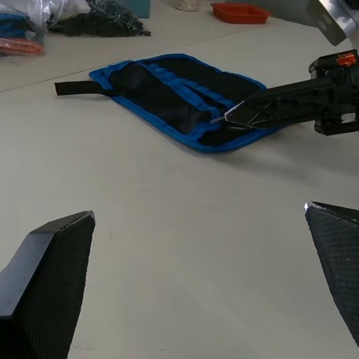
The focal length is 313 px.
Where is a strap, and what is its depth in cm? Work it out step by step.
Position in the image: (80, 87)
Opposite edges: (55, 87), (103, 88)
Apparent size = sqrt((103 - 55)^2 + (88 - 87)^2) = 48 px
Physical size ≈ 4.9 cm
Distance = focal length * physical size / apparent size = 313 * 4.9 / 48 = 32.0 cm
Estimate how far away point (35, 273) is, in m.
0.063
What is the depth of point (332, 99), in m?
0.226
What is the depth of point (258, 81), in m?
0.376
